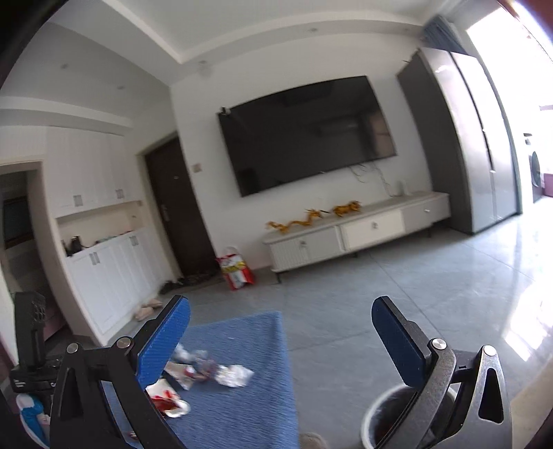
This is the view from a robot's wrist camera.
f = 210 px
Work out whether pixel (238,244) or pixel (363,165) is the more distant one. pixel (238,244)
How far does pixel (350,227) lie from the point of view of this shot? 1.68 m
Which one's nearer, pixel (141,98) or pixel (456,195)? pixel (456,195)
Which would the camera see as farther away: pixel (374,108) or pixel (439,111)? pixel (374,108)
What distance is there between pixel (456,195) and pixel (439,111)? 0.77 m
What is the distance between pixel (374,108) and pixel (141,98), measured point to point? 2.74 m
